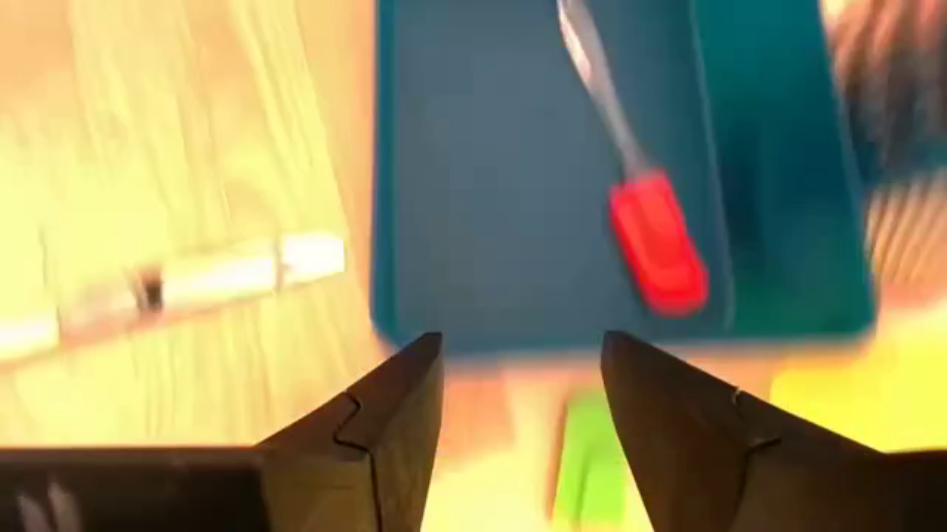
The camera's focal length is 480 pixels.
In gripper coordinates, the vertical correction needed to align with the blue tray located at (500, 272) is 1 inch down.
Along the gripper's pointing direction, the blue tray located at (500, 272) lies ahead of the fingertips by 4 inches.
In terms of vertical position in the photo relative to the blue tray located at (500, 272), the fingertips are further down.
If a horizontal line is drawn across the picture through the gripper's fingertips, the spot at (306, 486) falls below it.
